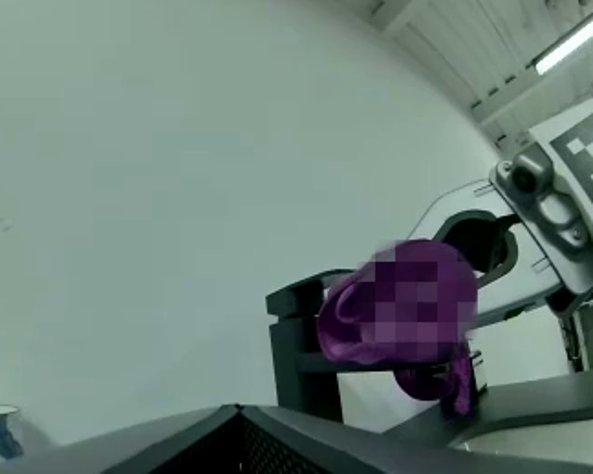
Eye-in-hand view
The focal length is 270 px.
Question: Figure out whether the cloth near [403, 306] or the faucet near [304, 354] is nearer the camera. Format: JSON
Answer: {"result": "cloth"}

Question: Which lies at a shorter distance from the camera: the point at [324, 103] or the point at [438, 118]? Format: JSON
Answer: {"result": "point at [324, 103]"}

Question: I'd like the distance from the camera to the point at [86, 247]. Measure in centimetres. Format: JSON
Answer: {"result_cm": 20.5}

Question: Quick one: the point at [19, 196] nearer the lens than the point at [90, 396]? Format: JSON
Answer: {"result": false}

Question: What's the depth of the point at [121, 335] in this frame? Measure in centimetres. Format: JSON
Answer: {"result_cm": 19.3}

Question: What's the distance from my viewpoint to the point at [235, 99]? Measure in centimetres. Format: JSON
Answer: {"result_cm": 43.2}

